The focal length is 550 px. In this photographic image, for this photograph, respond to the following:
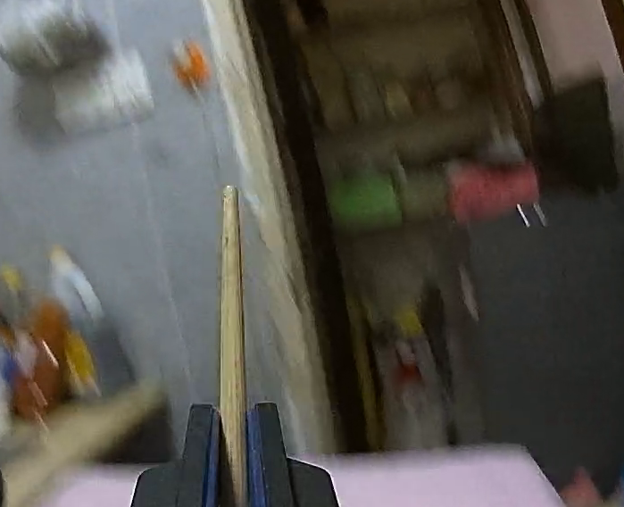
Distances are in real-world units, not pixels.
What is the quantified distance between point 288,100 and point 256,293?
1097mm

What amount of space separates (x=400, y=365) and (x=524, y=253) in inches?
30.06

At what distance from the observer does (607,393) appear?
1146mm

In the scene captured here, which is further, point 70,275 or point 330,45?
point 330,45

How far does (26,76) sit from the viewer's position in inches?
33.55

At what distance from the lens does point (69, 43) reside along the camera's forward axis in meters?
0.771

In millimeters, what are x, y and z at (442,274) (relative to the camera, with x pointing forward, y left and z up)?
(1553, -377, -57)

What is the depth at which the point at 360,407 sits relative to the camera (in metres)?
1.775

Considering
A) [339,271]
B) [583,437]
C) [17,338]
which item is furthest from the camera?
[339,271]

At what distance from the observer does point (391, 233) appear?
2085mm

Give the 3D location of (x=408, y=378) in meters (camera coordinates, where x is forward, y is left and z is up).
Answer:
(1.751, -0.322, -0.404)

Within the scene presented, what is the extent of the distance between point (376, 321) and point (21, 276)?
1440 millimetres

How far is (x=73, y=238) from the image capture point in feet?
2.860

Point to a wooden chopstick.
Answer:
(230, 308)

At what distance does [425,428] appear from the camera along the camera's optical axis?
1.761 metres

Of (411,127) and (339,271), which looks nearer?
(339,271)

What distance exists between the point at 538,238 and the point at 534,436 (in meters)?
0.458

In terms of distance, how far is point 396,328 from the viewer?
1.963 m
